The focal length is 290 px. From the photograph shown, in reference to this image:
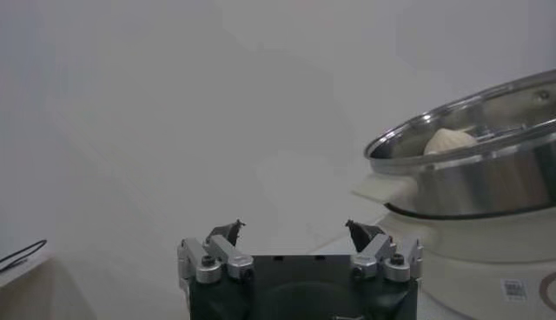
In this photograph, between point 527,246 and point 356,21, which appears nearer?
point 527,246

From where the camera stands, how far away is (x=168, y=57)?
1.871ft

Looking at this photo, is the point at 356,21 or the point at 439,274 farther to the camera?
the point at 356,21

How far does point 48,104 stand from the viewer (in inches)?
21.47

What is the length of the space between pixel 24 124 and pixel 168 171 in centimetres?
27.7

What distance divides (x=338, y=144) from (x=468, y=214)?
0.394 meters

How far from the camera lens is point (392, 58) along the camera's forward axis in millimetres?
638

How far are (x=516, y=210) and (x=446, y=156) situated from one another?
7.2 cm

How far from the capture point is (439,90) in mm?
659

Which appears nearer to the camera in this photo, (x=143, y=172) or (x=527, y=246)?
(x=527, y=246)

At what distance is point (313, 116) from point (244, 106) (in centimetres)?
15.2

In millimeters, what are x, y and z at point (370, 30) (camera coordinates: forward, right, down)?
(625, 200, -288)

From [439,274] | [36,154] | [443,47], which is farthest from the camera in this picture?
[443,47]

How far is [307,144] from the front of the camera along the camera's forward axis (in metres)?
0.642

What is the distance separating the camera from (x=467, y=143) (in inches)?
15.80

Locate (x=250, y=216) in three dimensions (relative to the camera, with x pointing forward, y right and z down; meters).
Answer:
(0.647, -0.065, 0.124)

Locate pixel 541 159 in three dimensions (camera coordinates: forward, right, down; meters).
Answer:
(0.232, 0.216, -0.001)

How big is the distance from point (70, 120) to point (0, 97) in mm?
120

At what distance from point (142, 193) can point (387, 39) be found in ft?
2.066

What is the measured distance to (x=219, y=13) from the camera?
22.67 inches

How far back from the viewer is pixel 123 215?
1.968 ft

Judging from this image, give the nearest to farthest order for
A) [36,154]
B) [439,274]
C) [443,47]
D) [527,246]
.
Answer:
[527,246], [439,274], [36,154], [443,47]

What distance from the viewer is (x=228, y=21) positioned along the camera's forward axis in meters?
0.581
